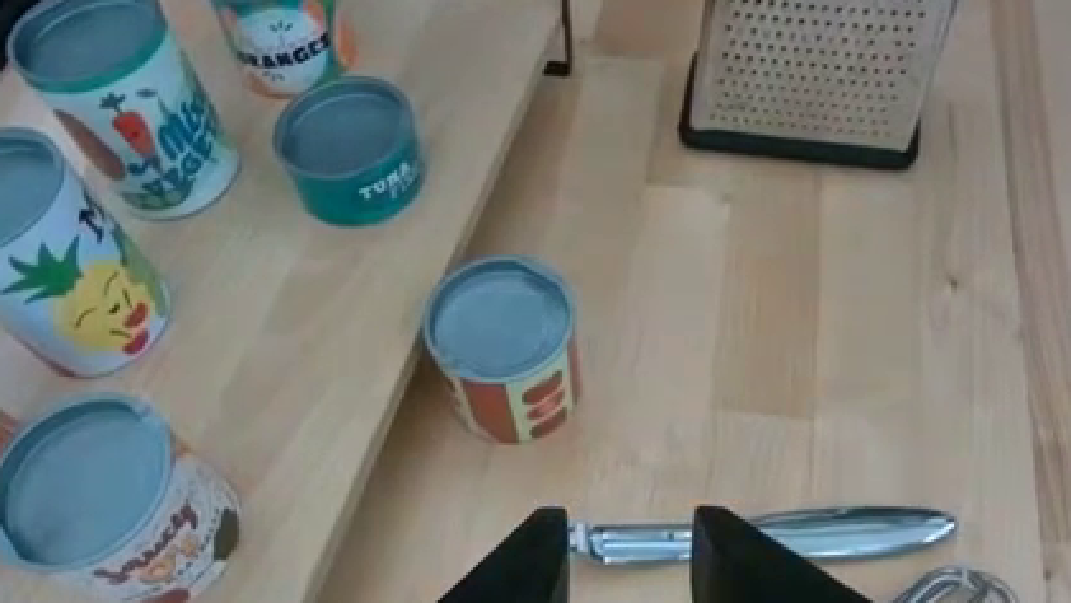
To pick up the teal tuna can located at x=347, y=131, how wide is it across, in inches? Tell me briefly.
About 2.3 in across.
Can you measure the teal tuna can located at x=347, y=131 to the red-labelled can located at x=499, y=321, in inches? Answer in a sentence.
It's about 4.7 in.
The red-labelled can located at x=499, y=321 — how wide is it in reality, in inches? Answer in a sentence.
I'd put it at 2.4 in.
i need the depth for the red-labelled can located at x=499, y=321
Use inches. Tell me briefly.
Around 13.8 in.
